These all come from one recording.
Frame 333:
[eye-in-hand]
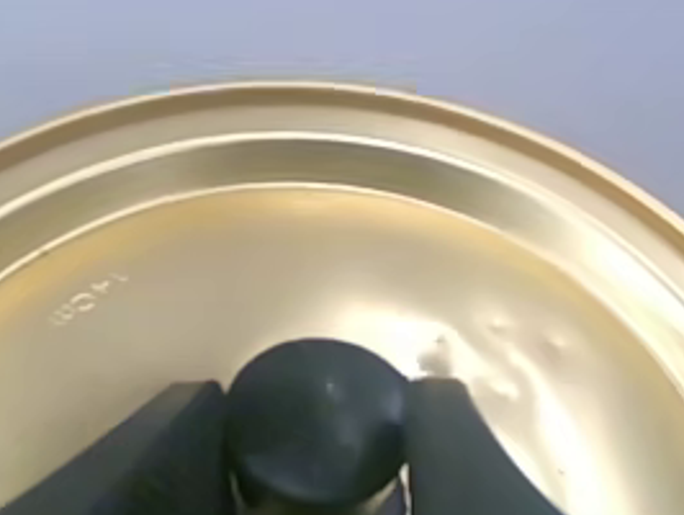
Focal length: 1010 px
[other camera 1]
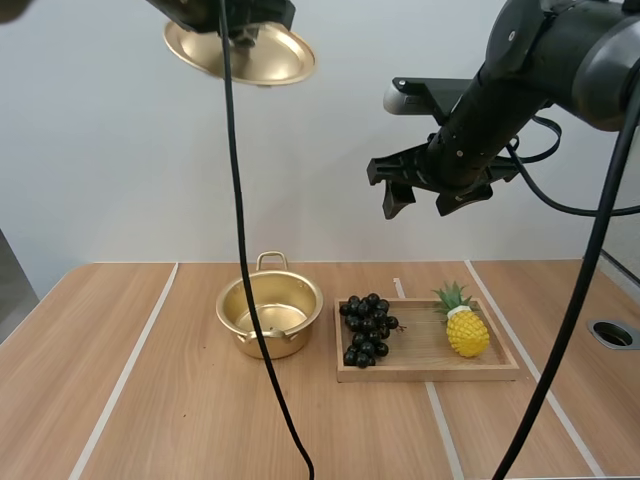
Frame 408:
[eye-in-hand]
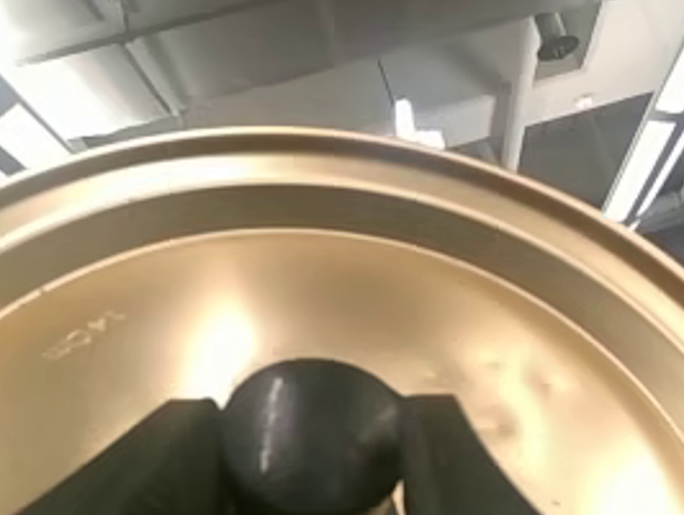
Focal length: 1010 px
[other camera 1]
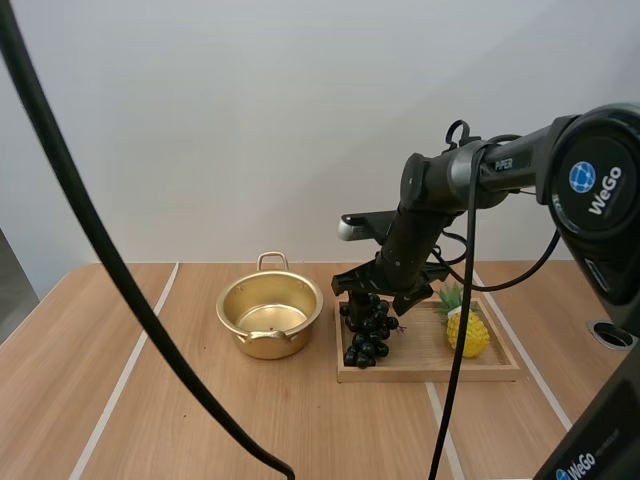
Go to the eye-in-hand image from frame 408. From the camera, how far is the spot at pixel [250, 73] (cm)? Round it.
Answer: 223 cm
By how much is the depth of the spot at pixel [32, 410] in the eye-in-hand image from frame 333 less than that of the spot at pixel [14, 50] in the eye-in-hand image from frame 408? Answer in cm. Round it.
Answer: 174 cm
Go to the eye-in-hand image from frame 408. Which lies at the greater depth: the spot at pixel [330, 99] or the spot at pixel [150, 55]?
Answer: The spot at pixel [330, 99]
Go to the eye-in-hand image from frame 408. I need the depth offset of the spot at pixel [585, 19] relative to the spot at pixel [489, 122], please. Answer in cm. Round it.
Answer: -64 cm
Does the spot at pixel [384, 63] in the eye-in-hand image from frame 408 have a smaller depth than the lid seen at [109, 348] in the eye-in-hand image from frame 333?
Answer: No
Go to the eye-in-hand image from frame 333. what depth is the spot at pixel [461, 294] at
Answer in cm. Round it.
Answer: 19 cm
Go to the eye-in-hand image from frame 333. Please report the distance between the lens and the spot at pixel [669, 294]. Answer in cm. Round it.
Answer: 18 cm
